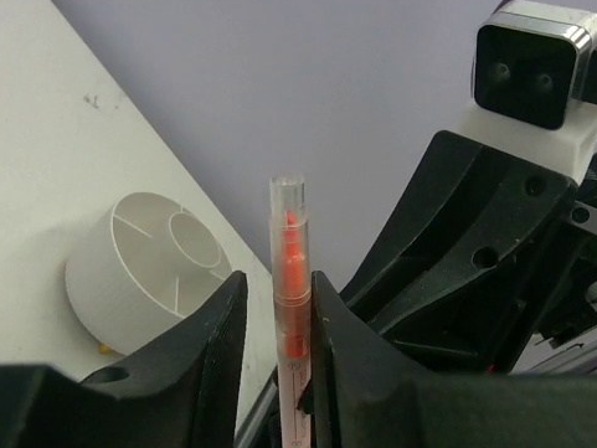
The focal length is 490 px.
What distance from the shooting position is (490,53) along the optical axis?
19.6 centimetres

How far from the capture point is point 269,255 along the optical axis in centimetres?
81.6

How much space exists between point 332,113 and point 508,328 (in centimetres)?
59.0

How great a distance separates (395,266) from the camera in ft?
0.59

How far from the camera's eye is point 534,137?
0.20m

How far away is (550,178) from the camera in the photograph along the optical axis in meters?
0.17

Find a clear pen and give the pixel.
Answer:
(289,298)

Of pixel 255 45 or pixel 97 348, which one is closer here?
pixel 97 348

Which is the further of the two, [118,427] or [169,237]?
[169,237]

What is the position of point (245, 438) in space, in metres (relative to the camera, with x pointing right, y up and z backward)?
(-0.056, -0.225, -0.504)

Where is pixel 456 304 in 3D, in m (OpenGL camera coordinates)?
(0.061, -0.031, -0.186)

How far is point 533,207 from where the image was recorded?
173mm

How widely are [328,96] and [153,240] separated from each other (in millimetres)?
403

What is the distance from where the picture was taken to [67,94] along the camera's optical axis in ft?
2.12

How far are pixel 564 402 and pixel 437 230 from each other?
0.535ft

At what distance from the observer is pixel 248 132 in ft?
2.56

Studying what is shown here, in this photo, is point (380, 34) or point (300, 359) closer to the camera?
point (300, 359)

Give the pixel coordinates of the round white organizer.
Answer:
(99, 284)

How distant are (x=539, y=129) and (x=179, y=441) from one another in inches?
7.54
